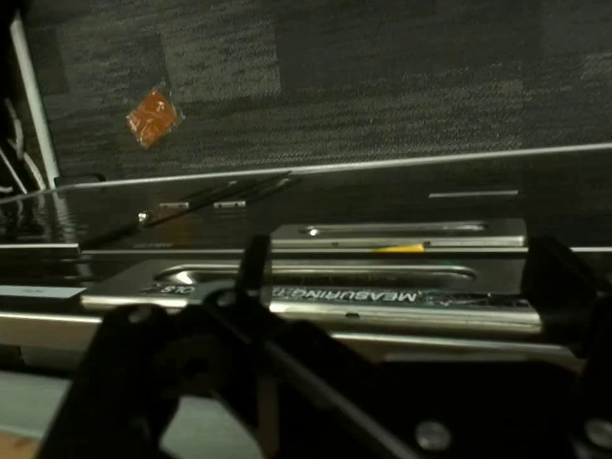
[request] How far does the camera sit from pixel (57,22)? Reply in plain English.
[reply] The z-distance from the camera to pixel (57,22) is 127.2 cm.
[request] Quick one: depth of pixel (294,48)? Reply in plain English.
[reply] From where the picture was taken, pixel (294,48) is about 106.1 cm away.
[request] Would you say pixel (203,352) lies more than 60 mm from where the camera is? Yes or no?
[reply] Yes.
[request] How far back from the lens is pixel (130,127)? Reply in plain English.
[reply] The distance between the lens and pixel (130,127) is 126.8 cm.
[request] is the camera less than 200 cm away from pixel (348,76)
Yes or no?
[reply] Yes.
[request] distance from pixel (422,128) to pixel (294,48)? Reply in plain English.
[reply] As the crow flies, pixel (422,128) to pixel (294,48) is 34.1 cm.
